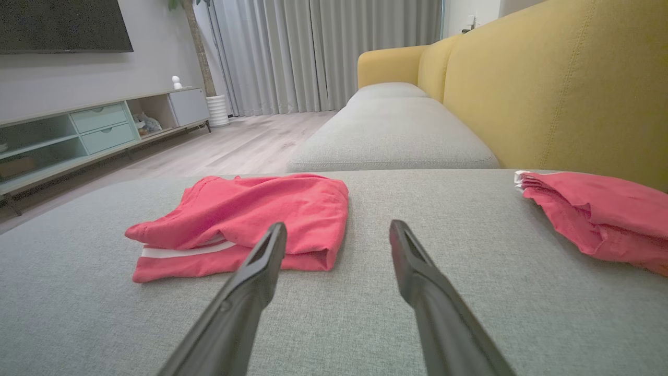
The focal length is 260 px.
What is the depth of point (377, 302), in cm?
20.4
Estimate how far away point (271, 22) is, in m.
3.30
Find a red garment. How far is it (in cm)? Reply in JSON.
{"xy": [223, 215], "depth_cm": 26.5}
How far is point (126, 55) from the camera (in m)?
2.29
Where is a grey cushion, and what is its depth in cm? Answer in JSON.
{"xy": [569, 308], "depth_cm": 18.4}
